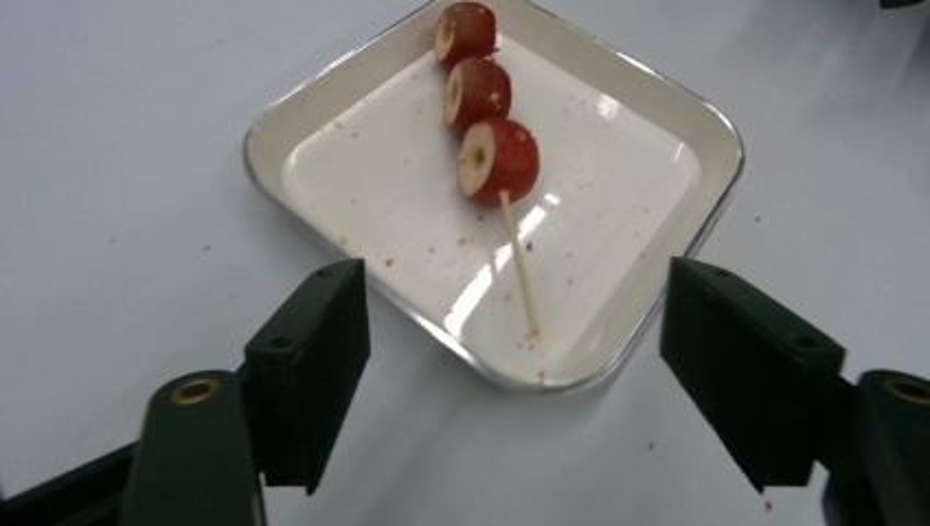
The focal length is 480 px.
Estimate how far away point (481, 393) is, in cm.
15.0
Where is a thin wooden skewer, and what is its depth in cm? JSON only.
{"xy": [505, 193], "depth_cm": 16.4}
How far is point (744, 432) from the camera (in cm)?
7.7
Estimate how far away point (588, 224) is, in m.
0.181
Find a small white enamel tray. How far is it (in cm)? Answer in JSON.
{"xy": [349, 145], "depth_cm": 19.0}
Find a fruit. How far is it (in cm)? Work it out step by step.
Location: (466, 27)
Edge pixels: (435, 36), (494, 36)
Span in the image = 494 - 435 = 59 px
Physical span: about 2.6 cm
Distance = focal length * physical span / span in the image = 480 * 2.6 / 59 = 21.2 cm
